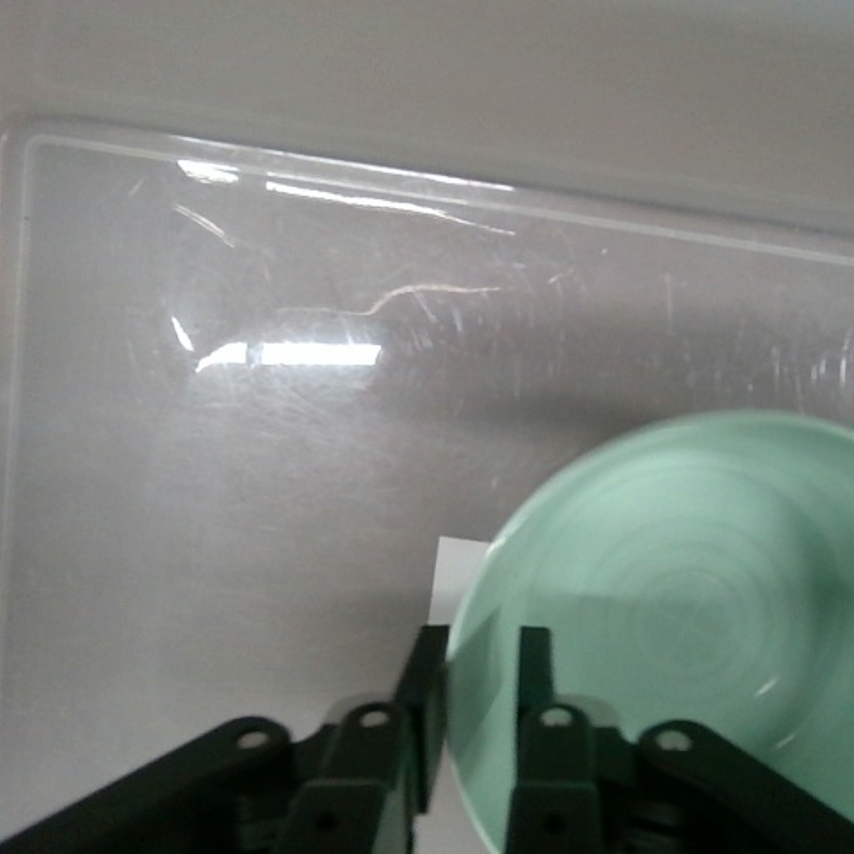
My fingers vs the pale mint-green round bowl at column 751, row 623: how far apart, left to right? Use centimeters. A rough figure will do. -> 7 right
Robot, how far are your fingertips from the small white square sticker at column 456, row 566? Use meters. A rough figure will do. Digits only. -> 0.03
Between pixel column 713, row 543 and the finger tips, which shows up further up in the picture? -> pixel column 713, row 543
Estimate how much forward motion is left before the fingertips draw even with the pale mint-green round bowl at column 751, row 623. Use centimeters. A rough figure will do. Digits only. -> 2
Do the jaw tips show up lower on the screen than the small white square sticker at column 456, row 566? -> yes
